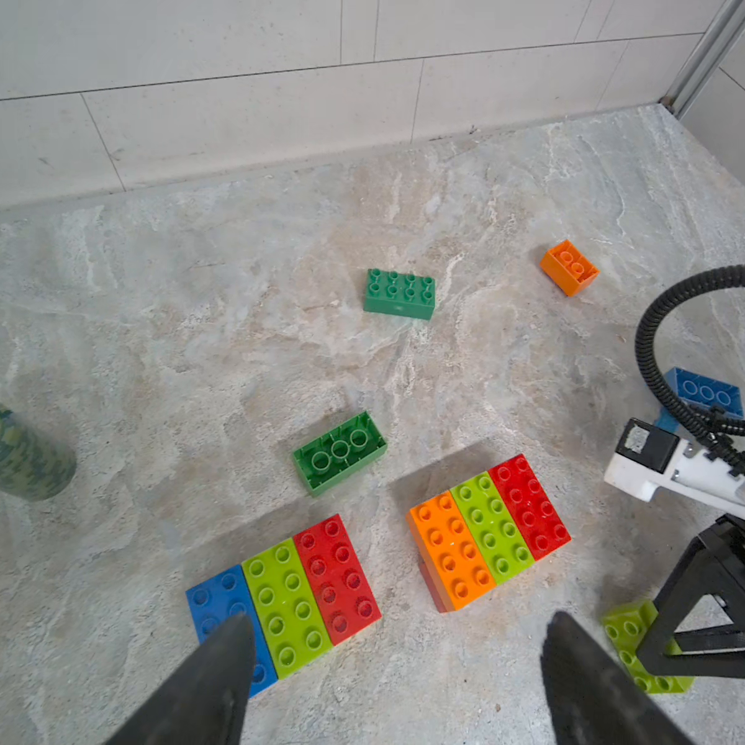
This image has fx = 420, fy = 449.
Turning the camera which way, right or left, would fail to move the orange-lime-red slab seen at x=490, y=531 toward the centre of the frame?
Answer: left
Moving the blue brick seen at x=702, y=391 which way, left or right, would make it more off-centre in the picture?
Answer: right
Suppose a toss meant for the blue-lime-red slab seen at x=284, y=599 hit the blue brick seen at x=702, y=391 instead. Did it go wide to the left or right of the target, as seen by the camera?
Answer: right
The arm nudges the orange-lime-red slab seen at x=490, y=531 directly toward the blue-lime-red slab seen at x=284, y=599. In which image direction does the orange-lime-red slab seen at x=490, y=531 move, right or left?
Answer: left
